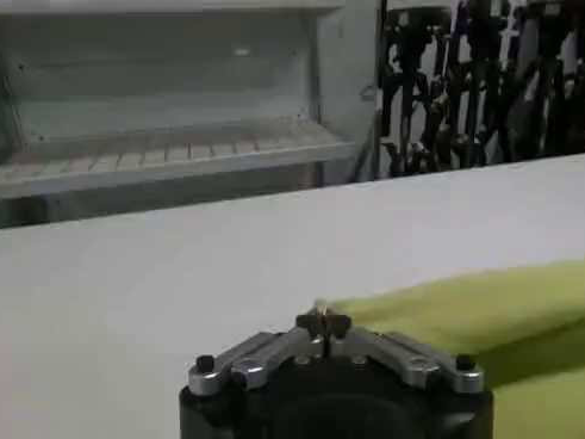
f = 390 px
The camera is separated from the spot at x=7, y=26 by 1.07m.
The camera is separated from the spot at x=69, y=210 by 1.25m.
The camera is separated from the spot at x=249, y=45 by 1.25m.
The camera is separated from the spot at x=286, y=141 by 1.12m.
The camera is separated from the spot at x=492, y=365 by 0.26m.
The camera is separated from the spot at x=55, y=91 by 1.16m.
